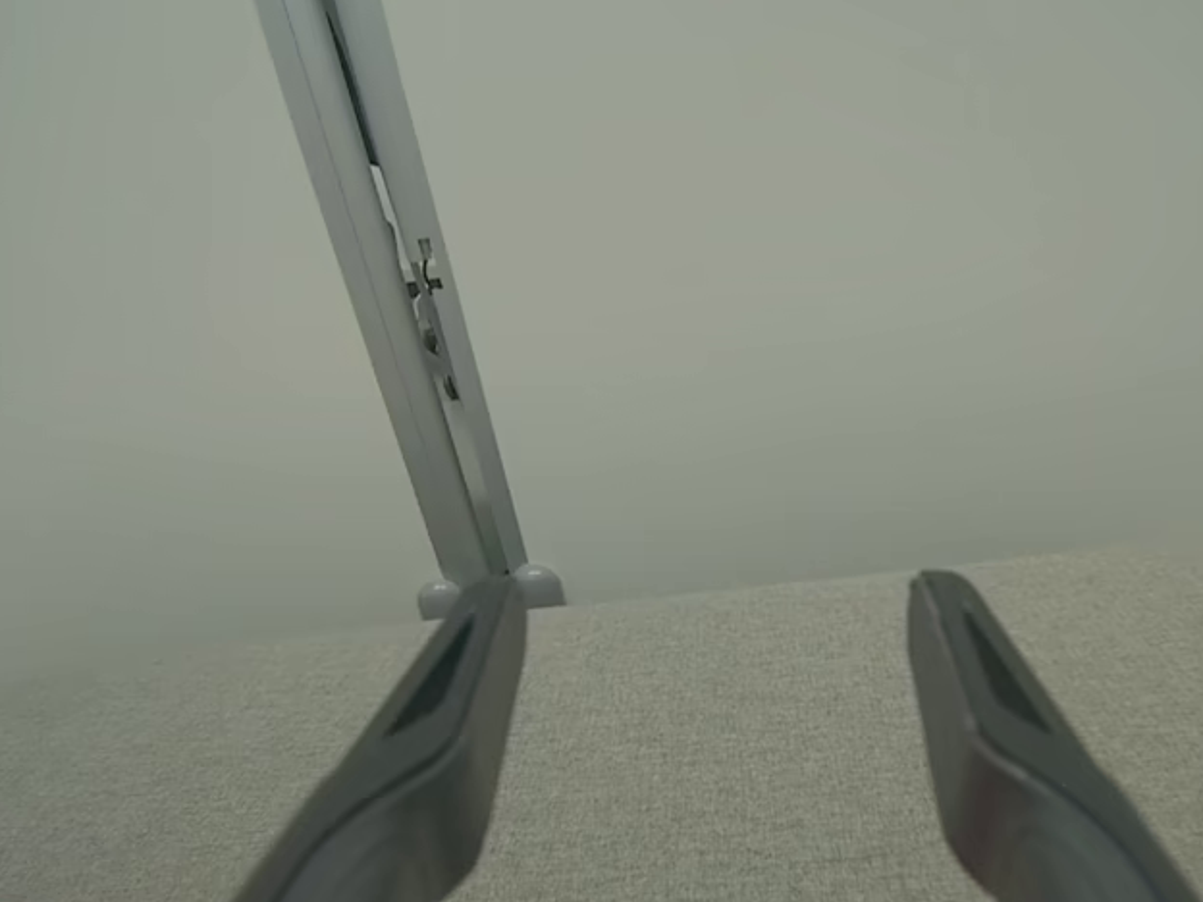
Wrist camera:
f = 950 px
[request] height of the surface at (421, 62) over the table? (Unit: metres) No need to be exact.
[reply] 0.25 m.
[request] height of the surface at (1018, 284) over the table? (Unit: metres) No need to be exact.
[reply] 0.08 m.
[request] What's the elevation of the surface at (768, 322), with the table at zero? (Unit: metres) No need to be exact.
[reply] 0.06 m.
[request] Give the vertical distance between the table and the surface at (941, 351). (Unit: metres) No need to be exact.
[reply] 0.03 m.
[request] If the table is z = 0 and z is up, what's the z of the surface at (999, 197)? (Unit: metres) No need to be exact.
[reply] 0.13 m.
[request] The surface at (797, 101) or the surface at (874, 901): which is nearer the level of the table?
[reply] The surface at (874, 901).
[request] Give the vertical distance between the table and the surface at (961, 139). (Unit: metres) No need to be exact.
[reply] 0.17 m.
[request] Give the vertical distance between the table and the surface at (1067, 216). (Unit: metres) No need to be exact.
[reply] 0.12 m.
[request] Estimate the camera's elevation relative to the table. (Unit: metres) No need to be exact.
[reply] 0.22 m.
